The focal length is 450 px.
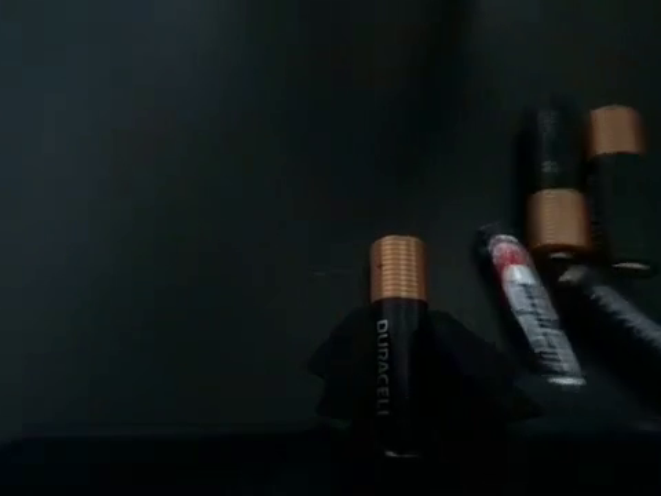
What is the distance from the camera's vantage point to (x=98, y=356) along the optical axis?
0.376 feet

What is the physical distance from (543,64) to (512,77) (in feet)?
0.042

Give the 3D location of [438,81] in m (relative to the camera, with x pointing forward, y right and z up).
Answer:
(0.145, 0.036, 0.055)

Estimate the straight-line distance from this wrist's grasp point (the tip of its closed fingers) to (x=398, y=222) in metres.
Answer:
0.032

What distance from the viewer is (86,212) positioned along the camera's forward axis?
132mm

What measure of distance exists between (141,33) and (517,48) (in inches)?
5.18

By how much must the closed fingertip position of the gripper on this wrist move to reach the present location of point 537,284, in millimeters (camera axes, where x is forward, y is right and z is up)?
(0, 36, 11)

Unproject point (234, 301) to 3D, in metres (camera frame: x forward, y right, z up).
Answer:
(0.119, -0.025, -0.014)

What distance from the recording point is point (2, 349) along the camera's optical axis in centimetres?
11.7

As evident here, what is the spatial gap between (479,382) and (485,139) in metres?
0.090

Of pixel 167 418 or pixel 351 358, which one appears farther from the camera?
pixel 167 418

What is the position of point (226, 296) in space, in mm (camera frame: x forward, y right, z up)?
(119, -27, -13)

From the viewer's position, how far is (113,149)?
0.141 metres

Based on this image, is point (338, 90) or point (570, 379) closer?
point (570, 379)

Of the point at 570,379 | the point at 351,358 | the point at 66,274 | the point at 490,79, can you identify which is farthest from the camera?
the point at 490,79

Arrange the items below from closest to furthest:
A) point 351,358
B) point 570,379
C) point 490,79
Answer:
point 351,358, point 570,379, point 490,79

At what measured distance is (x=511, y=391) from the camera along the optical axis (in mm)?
64

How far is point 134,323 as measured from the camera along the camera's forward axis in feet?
0.386

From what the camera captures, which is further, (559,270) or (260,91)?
(260,91)

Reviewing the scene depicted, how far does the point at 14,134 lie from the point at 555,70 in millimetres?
176

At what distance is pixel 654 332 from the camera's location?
0.099 m

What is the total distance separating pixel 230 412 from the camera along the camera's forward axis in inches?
4.22

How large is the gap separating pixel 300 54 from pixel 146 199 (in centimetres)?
7.1

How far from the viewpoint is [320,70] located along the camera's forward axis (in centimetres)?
15.0

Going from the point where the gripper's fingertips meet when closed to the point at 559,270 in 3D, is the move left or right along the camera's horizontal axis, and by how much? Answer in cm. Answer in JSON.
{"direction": "right", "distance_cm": 4.2}

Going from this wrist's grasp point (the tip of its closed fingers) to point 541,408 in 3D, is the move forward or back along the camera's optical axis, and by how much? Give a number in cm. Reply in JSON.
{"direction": "back", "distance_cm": 5.0}

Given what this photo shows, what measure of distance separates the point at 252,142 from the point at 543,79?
0.097m
